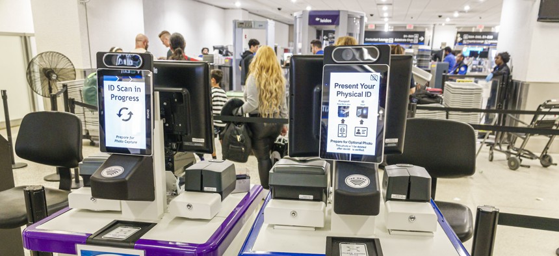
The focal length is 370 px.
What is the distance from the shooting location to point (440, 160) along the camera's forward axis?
7.37 feet

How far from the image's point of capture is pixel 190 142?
157cm

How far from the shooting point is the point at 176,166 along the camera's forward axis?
66.8 inches

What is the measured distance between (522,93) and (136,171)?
21.0 feet

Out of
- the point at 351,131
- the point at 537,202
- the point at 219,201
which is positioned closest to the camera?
the point at 351,131

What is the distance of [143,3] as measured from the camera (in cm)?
1032

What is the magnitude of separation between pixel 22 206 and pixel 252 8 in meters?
14.0

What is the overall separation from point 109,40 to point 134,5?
123cm

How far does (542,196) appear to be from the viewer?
4.02 metres

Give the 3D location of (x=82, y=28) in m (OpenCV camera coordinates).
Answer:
(-3.42, -1.72, 6.41)

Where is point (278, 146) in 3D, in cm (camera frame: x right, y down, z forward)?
(-1, 18, 350)

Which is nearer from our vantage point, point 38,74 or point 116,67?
point 116,67

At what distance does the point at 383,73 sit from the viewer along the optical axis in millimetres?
1164

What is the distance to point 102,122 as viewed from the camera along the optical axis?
1302 mm

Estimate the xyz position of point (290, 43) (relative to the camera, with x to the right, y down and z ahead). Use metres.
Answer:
(0.66, -5.21, 22.89)

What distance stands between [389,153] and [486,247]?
456 mm

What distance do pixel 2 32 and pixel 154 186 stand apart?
735cm

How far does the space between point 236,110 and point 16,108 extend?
19.8ft

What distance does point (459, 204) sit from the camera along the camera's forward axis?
2.33 meters

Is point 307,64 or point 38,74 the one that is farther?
point 38,74

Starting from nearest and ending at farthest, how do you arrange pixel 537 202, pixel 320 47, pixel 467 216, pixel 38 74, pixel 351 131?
1. pixel 351 131
2. pixel 467 216
3. pixel 537 202
4. pixel 38 74
5. pixel 320 47

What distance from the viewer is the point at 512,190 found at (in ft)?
13.7
